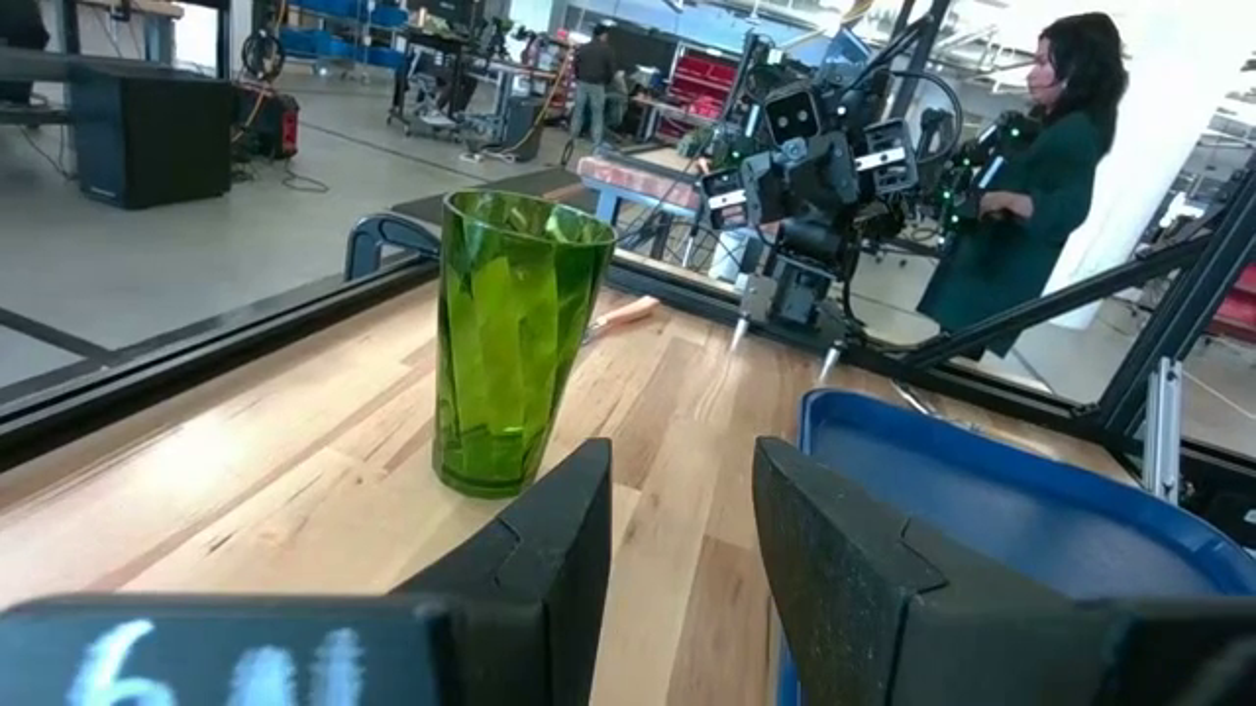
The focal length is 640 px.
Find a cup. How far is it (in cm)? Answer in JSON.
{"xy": [524, 248], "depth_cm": 29.4}
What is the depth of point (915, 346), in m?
0.74
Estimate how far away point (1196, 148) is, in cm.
380.8
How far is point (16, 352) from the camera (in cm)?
177.7
